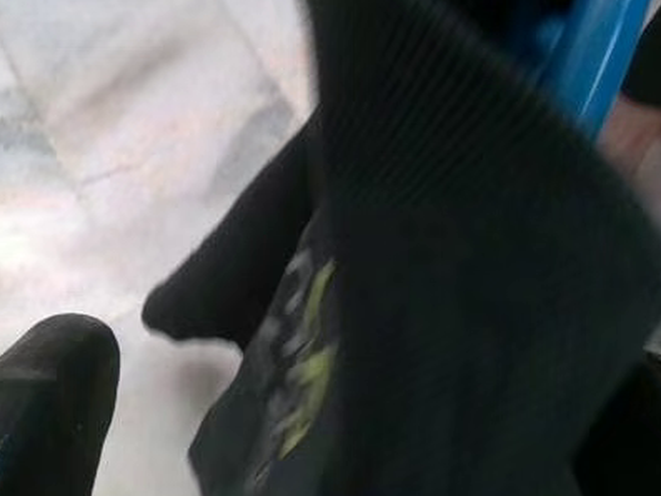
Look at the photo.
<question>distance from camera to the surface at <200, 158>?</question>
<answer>About 93.1 cm.</answer>
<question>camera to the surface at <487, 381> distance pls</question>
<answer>About 7.2 cm.</answer>
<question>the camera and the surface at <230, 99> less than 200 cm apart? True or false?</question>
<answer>True.</answer>
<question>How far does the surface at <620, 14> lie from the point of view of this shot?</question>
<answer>About 8.3 cm.</answer>
